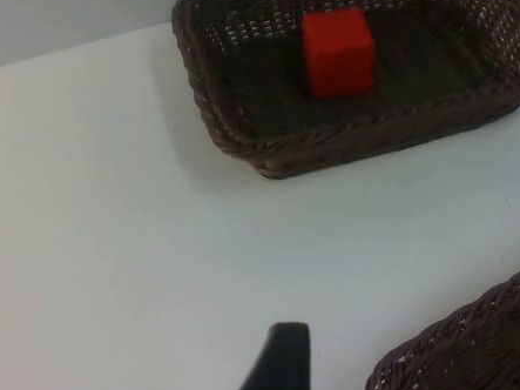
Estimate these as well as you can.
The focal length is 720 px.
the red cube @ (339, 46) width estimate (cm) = 6
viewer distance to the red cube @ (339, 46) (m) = 0.56
